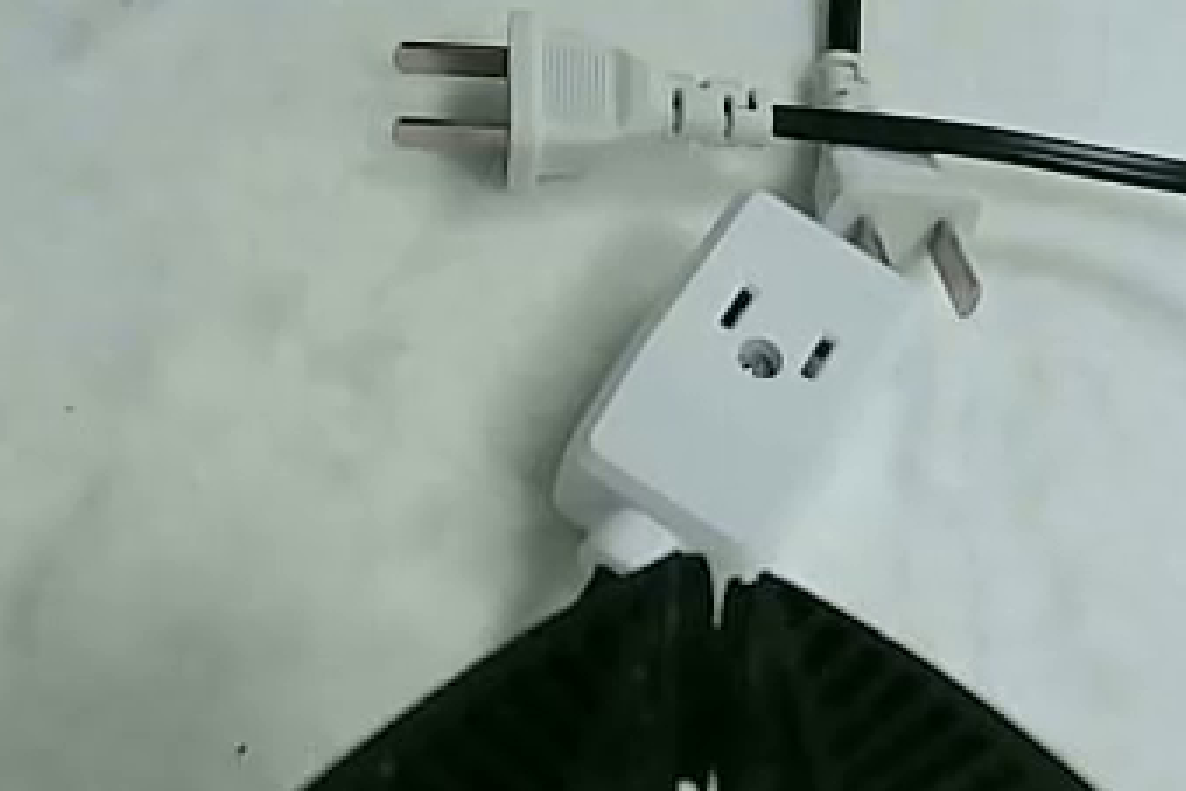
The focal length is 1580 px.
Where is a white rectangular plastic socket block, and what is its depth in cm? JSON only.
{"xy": [743, 379], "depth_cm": 22.0}
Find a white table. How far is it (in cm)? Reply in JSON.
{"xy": [78, 449], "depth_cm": 20.9}
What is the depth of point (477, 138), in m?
0.245
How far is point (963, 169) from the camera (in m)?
0.266
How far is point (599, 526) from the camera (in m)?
0.214
